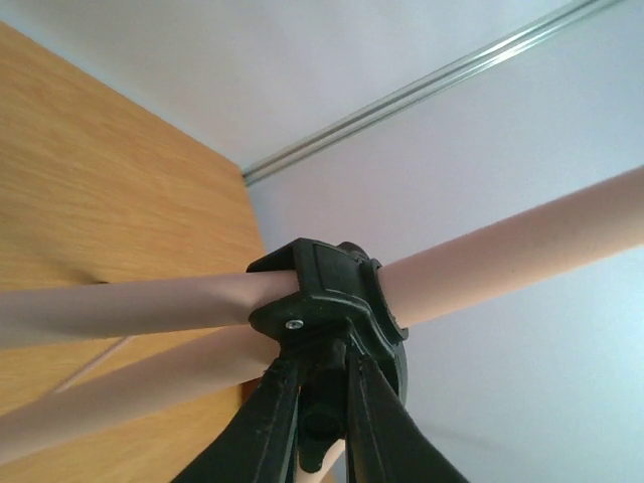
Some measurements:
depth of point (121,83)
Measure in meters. Estimated at 0.514 m.
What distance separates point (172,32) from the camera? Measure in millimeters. Roughly 469 mm from the viewpoint.
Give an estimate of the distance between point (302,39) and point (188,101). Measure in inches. They're about 7.5 in apart.
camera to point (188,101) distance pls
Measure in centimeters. About 58.7 cm.
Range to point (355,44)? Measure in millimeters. About 589 mm from the camera.
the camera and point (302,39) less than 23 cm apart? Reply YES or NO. NO
